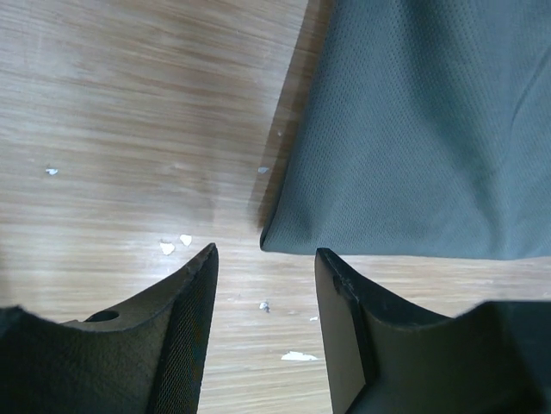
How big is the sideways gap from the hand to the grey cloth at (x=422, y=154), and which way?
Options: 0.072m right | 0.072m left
0.072m right

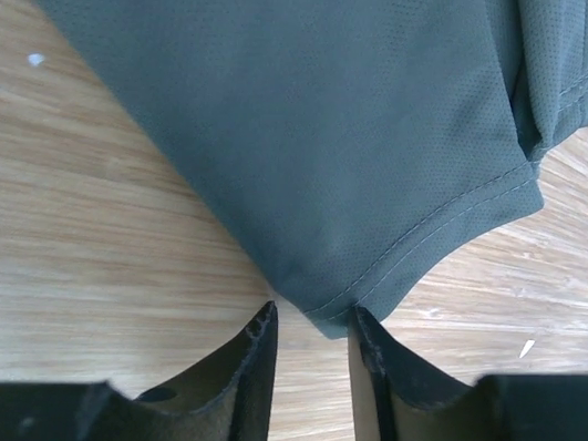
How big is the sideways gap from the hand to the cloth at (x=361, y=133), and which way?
0.015m right.

